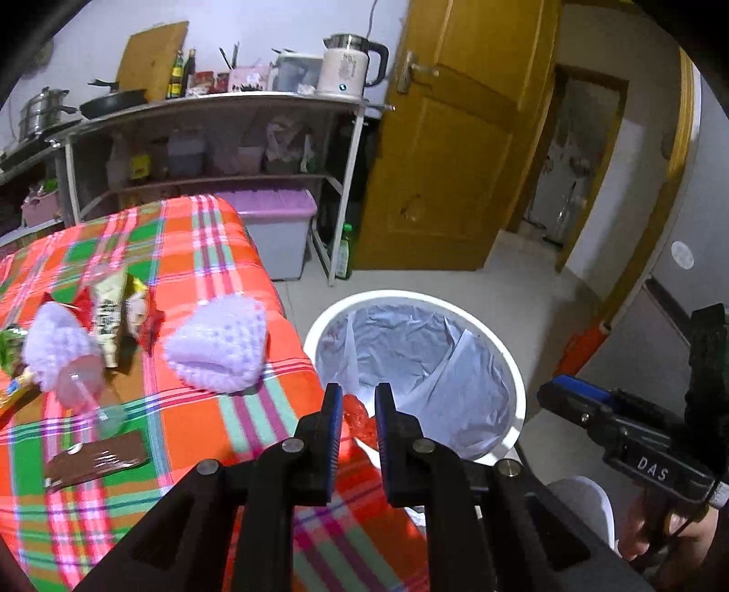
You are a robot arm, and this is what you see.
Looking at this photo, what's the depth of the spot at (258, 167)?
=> 38.2 in
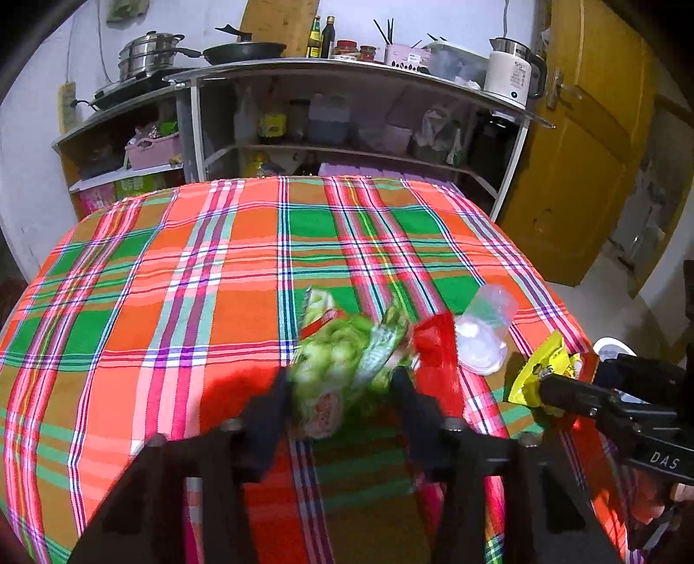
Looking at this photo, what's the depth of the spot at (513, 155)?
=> 24.9 in
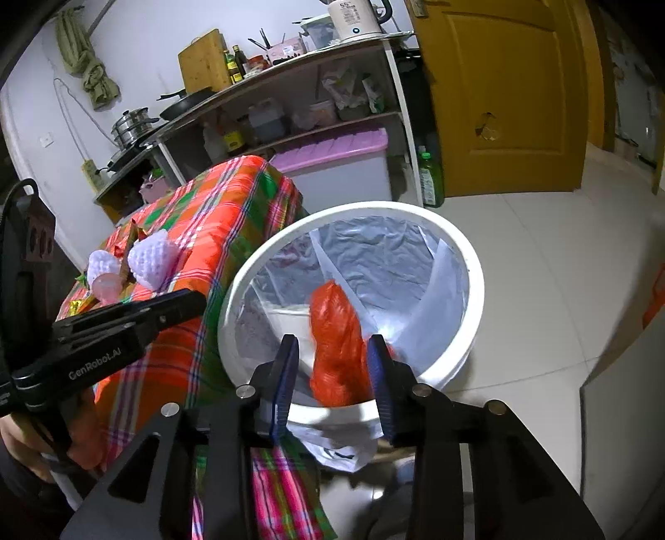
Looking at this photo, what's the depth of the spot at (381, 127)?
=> 40.7 in
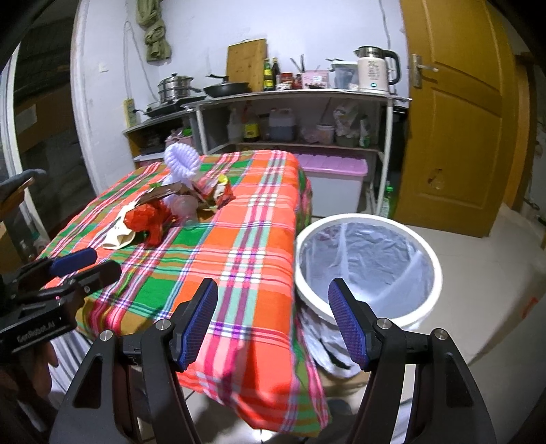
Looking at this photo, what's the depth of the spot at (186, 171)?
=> 11.9 in
